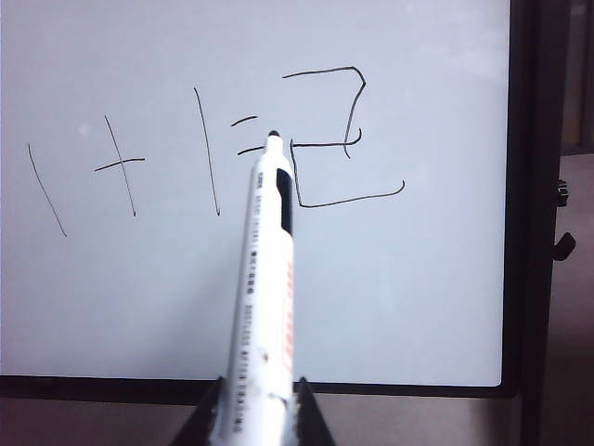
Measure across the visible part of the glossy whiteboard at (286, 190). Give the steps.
Real size ~ 51.8 cm
Opposite edges: (7, 187), (504, 193)
Size in the image = sqrt((504 - 7)**2 + (193 - 187)**2) = 497 px
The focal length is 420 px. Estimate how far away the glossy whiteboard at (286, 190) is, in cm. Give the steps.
Distance from the camera = focal length * real size / size in the image = 420 * 51.8 / 497 = 43.8 cm
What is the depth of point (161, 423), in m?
0.55
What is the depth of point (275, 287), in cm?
10.7
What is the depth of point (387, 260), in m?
0.43
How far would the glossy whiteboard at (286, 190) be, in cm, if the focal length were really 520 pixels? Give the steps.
Distance from the camera = focal length * real size / size in the image = 520 * 51.8 / 497 = 54.2 cm
